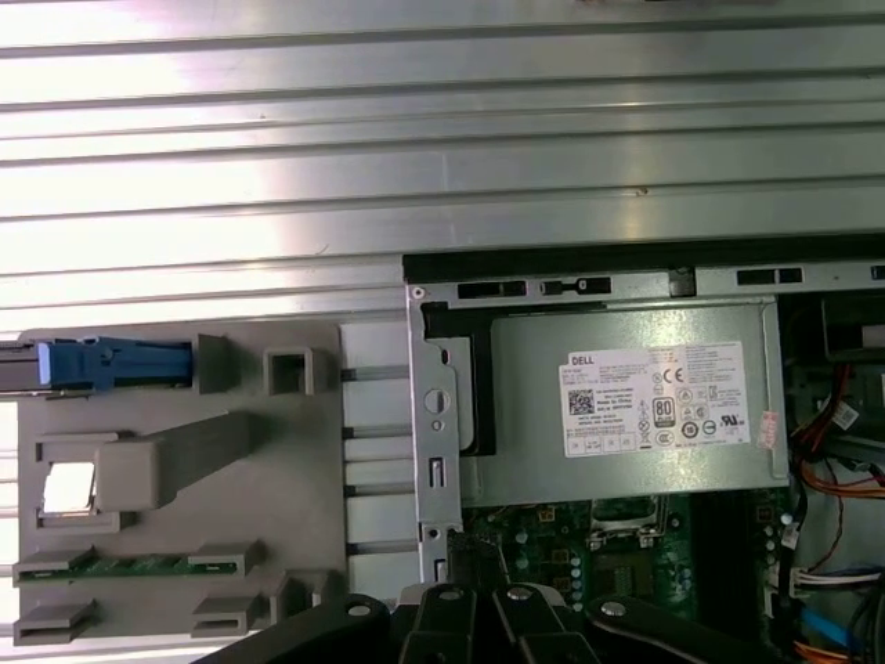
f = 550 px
Is the white label at <671, 397> more than 6 centimetres in width? True or false?
False
longest dimension the white label at <671, 397>
7.7 centimetres
Looking at this photo, what's the depth of the white label at <671, 397>?
22.2 centimetres
